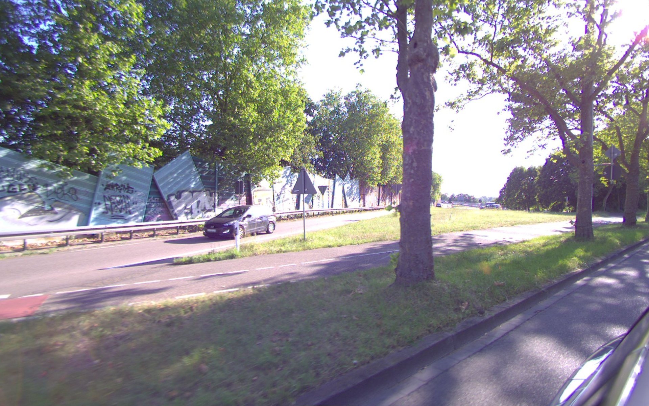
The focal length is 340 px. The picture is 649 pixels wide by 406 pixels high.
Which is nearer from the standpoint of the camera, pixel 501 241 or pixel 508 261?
pixel 508 261

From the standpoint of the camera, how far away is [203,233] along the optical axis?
17.0 metres

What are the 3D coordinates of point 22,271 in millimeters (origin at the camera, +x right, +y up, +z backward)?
(-7084, -1660, -7979)

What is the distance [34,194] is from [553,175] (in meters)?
91.0

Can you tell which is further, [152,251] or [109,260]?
[152,251]

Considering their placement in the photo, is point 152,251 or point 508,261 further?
point 152,251

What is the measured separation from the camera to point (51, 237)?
13261 mm

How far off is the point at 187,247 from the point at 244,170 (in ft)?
36.3

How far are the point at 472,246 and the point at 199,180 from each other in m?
15.6

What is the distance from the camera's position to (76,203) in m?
14.1

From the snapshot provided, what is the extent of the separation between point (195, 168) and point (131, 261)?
1158 centimetres

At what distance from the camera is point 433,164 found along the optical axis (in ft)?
16.0

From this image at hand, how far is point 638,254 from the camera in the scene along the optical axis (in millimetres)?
9865

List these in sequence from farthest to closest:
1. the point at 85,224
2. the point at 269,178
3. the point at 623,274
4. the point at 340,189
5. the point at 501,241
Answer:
the point at 340,189 > the point at 269,178 > the point at 85,224 > the point at 501,241 > the point at 623,274

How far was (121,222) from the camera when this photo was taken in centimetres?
1578

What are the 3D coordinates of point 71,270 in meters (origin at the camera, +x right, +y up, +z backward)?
(-5.96, -1.65, -8.04)

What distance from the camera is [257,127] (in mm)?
20481

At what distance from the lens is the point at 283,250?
36.9 feet

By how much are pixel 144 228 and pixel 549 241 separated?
17.9 metres

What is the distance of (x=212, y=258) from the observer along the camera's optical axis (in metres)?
9.79

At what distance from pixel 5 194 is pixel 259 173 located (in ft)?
49.9

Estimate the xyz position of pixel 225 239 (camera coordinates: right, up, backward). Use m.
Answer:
(-4.16, -1.68, -14.71)

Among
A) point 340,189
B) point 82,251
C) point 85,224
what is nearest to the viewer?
point 82,251
